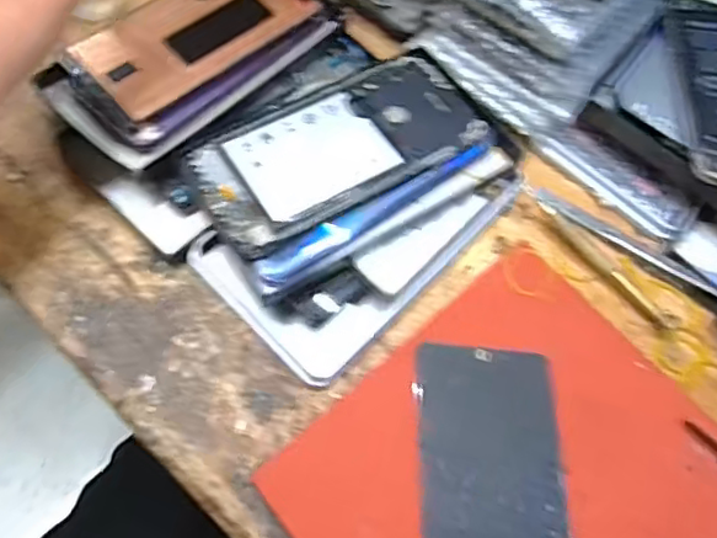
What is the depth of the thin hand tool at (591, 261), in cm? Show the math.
Edges: (527, 191), (669, 332)
Actual size across the line of sight ≈ 11.5 cm
Size in the image = √((669 - 527)² + (332 - 191)²) = 200 px
Focal length ≈ 740 px
Depth = focal length × actual size / size in the image = 740 × 11.5 / 200 = 42.5 cm
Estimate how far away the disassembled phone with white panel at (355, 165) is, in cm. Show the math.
Edges: (208, 217), (463, 92)
Actual size across the line of sight ≈ 16.0 cm
Size in the image = √((463 - 208)² + (217 - 92)²) = 284 px
Depth = focal length × actual size / size in the image = 740 × 16.0 / 284 = 41.7 cm
